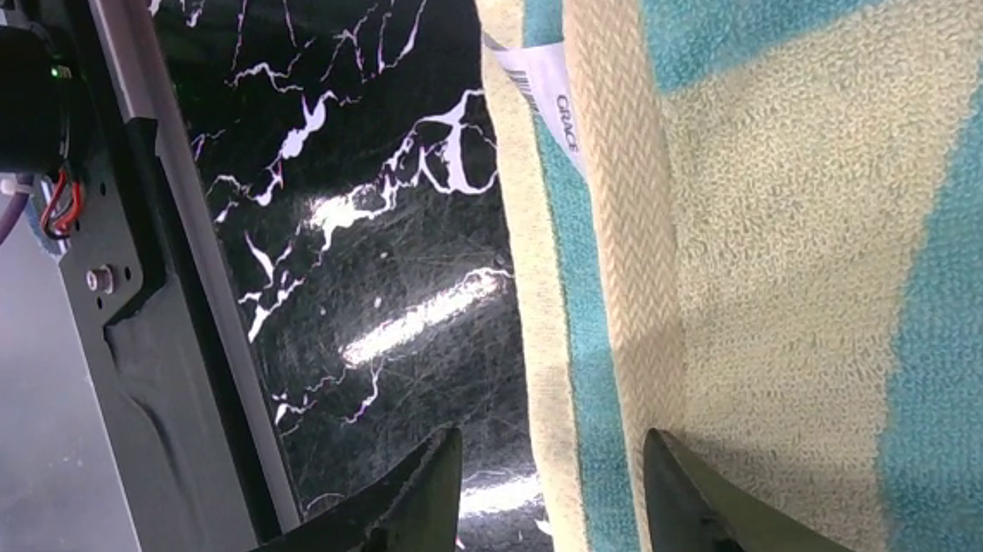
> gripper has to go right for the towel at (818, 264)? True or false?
True.
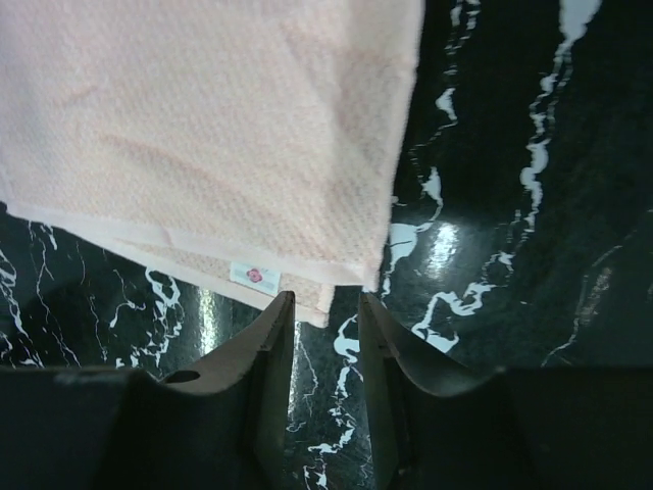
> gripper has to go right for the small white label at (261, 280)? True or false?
False.
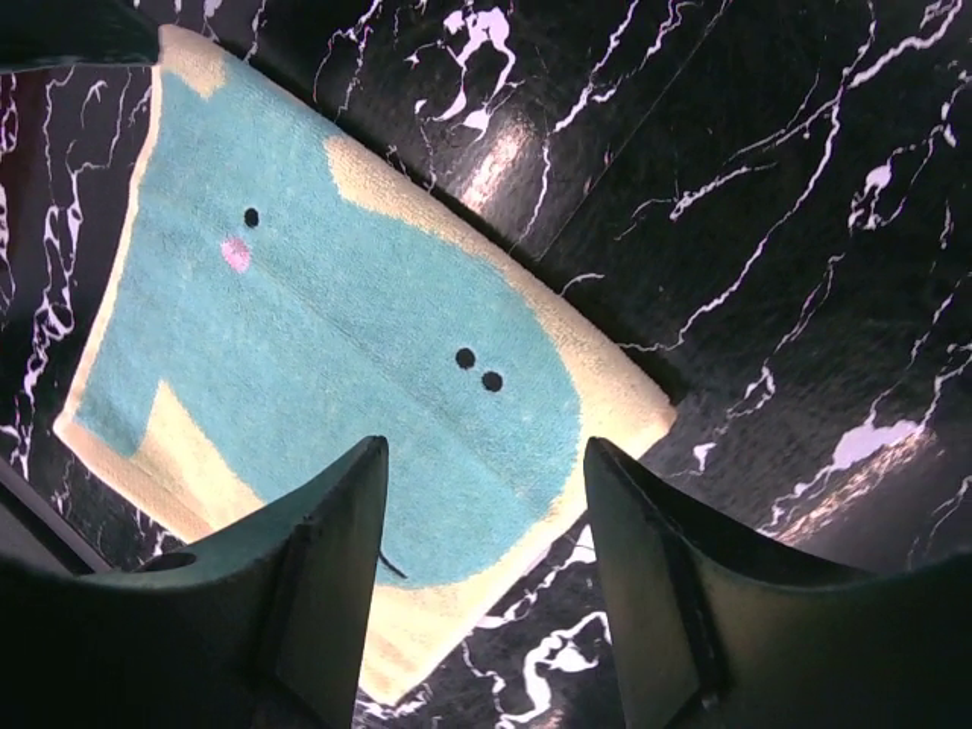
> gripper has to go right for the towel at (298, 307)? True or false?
False.
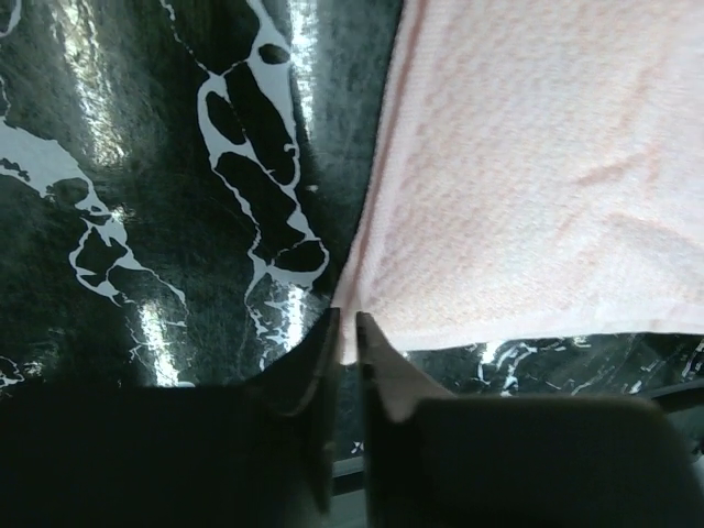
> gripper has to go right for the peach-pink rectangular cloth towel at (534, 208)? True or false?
True.
